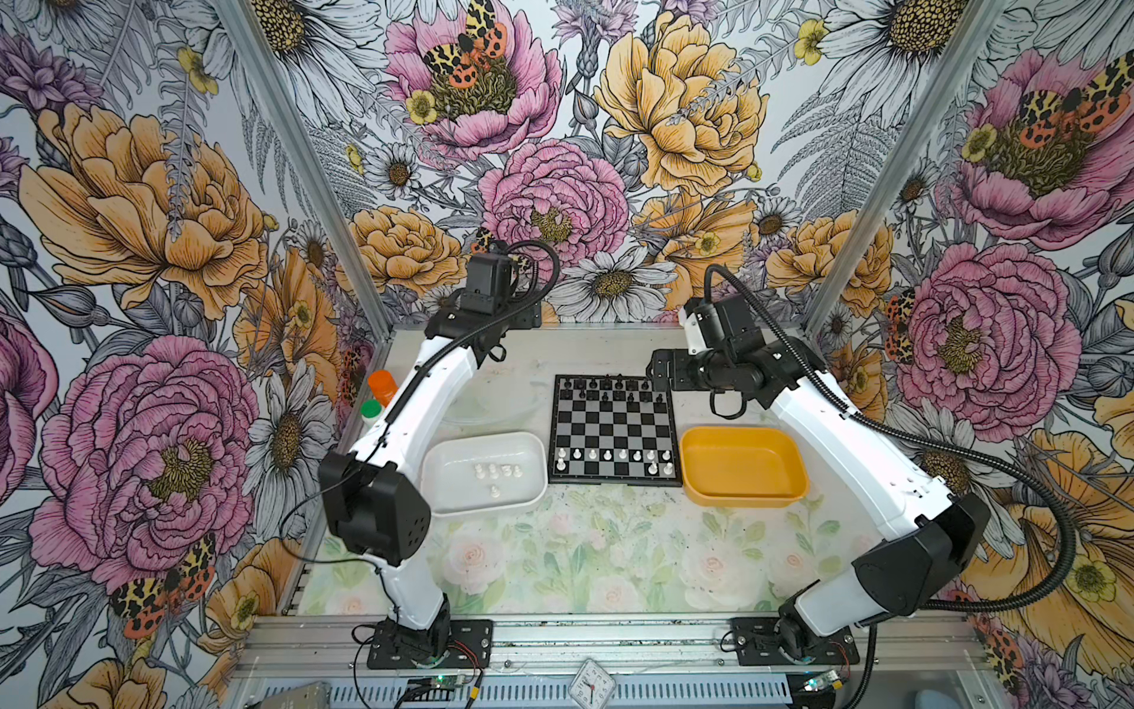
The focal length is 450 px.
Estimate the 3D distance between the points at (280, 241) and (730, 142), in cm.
91.1
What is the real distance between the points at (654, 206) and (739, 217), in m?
0.20
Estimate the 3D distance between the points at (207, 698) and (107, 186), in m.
0.73
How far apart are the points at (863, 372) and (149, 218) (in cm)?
134.9
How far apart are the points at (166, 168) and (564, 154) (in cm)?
64.6
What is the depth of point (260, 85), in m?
0.80
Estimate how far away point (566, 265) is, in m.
1.14
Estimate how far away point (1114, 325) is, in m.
0.57
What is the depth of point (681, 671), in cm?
73.3
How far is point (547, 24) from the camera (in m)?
0.77
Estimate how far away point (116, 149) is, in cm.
55.4
